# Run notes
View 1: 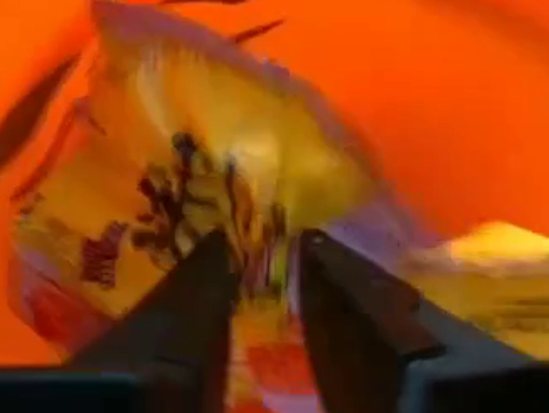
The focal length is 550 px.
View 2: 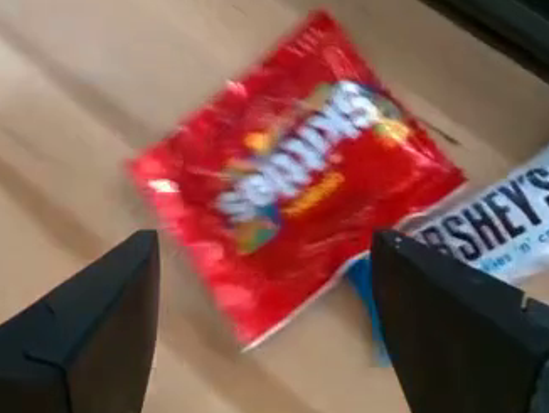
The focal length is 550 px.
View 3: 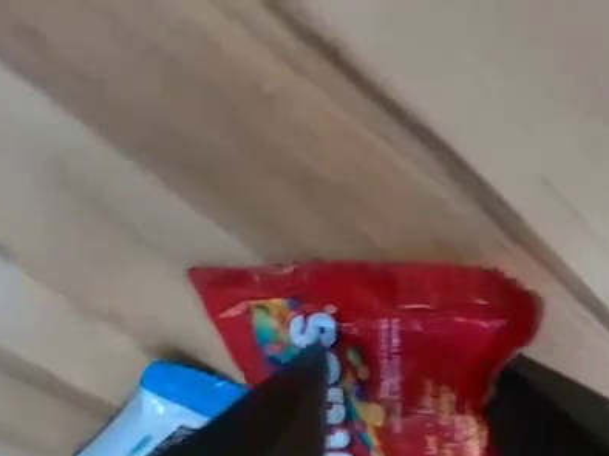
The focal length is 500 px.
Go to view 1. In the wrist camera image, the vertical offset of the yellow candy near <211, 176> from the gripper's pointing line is 0.015 meters up.
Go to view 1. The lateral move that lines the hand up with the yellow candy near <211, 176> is 0.012 meters left.
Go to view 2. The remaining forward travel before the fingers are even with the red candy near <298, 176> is 0.061 meters.
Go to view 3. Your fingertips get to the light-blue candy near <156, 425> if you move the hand 0.065 meters left, 0.026 meters down and 0.013 meters forward.
